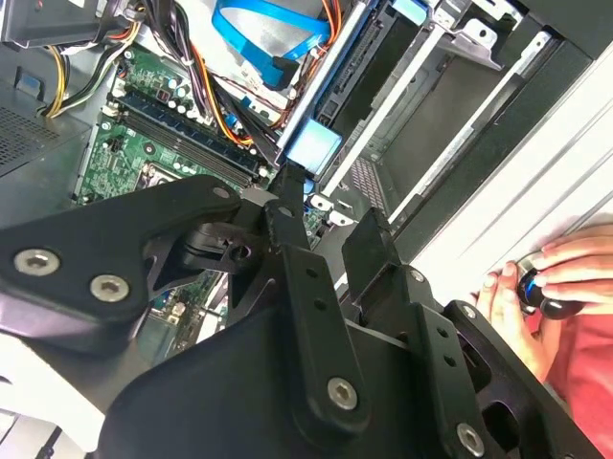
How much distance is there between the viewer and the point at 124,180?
0.386 meters

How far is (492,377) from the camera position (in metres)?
0.103

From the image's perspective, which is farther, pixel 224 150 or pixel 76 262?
pixel 224 150

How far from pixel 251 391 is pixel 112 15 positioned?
281 millimetres

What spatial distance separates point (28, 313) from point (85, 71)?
0.354 metres

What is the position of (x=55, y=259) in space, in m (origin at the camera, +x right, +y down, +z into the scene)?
(-0.044, 0.006, 0.067)

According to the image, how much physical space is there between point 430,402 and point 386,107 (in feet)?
0.541

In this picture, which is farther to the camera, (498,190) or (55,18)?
(498,190)

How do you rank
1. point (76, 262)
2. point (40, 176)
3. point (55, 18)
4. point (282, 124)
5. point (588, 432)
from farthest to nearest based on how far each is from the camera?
point (588, 432), point (40, 176), point (282, 124), point (55, 18), point (76, 262)

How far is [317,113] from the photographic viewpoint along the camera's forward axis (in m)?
0.213

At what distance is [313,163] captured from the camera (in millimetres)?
220

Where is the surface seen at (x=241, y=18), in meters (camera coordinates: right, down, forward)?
(-0.054, -0.179, 0.323)

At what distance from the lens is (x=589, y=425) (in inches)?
20.71

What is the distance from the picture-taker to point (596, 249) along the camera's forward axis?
14.76 inches

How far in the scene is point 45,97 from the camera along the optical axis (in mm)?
354

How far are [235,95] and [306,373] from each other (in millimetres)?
276

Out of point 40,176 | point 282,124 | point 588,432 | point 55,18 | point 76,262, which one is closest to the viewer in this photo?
point 76,262

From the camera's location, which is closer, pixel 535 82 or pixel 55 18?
pixel 535 82

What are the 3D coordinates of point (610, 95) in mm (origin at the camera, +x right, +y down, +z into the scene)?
(280, -121, 344)

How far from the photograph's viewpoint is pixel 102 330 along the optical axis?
0.063m

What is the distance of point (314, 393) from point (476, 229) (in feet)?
1.334

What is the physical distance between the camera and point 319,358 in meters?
0.069

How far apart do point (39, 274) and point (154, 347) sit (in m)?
0.367
